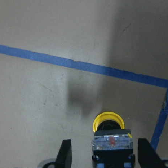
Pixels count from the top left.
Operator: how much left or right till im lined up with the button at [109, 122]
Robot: 0.3 inches to the right
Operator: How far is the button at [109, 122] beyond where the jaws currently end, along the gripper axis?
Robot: 1.1 inches
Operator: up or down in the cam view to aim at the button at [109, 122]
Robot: Up
